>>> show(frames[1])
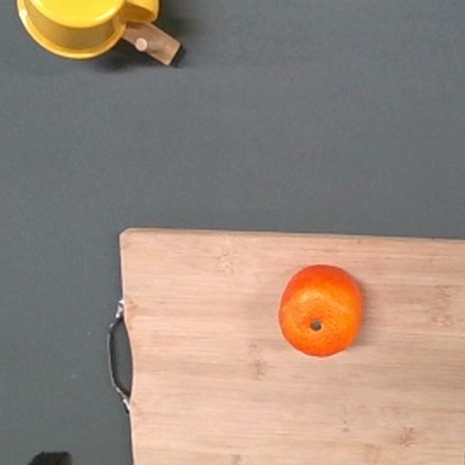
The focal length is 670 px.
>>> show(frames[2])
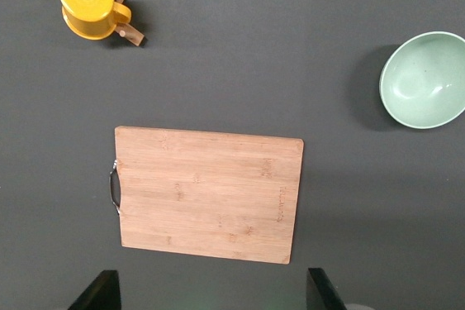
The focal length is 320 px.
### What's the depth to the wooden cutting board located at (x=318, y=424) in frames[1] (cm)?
59.2 cm

